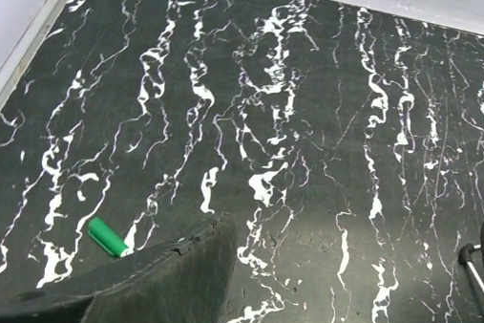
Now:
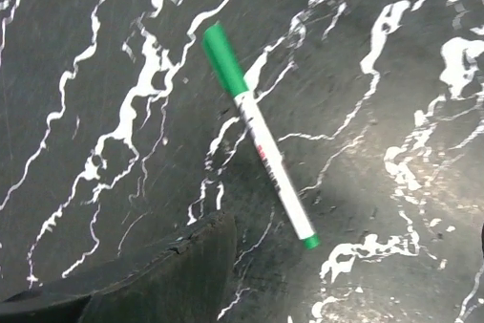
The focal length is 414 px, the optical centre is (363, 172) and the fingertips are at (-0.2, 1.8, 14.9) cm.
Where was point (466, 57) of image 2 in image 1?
[265, 182]
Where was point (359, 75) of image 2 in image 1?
[202, 215]
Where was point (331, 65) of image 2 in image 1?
[181, 216]
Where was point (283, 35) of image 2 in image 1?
[143, 211]
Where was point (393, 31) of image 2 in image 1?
[214, 184]
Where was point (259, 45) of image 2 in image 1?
[129, 221]
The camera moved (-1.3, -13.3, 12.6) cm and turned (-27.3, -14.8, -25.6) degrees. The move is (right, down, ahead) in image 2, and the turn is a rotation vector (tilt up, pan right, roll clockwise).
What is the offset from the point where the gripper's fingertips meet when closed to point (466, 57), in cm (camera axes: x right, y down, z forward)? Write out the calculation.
Match in image 1: (265, 182)
Lens distortion: small
With the camera's turn undone = (265, 182) rotated by (27.3, 14.8, 25.6) degrees = (420, -46)
Parallax in y = -46 - 57 = -103 px
Pixels from centre = -46 - 172 = -218 px
Depth = (focal length * move down - pixels from centre * move ahead) / parallax = (414 * (-13.3) - (-218) * 12.6) / (-103) = (-5506.2 - (-2746.8)) / (-103) = -2759.4 / (-103) = 26.8 cm
Right of the camera = (x - centre x) * depth / focal length = (466 - 363) * 26.8 / 414 = 6.7 cm
Down from the camera = (y - centre y) * depth / focal length = (57 - 172) * 26.8 / 414 = -7.4 cm
From the fingertips = (right, down, depth) - fingertips = (6.7, -7.4, 26.8) - (-0.2, 1.8, 14.9) = (6.9, -9.2, 11.9) cm
Between the fingers? no
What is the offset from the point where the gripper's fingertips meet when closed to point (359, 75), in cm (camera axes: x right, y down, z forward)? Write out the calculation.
Match in image 1: (202, 215)
Lens distortion: small
With the camera's turn undone = (202, 215) rotated by (27.3, 14.8, 25.6) degrees = (348, -36)
Parallax in y = -36 - 75 = -111 px
Pixels from centre = -36 - 172 = -208 px
Depth = (focal length * move down - pixels from centre * move ahead) / parallax = (414 * (-13.3) - (-208) * 12.6) / (-111) = (-5506.2 - (-2620.8)) / (-111) = -2885.4 / (-111) = 26.0 cm
Right of the camera = (x - centre x) * depth / focal length = (359 - 363) * 26.0 / 414 = -0.3 cm
Down from the camera = (y - centre y) * depth / focal length = (75 - 172) * 26.0 / 414 = -6.1 cm
From the fingertips = (right, down, depth) - fingertips = (-0.3, -6.1, 26.0) - (-0.2, 1.8, 14.9) = (-0.1, -7.9, 11.1) cm
Between the fingers? no
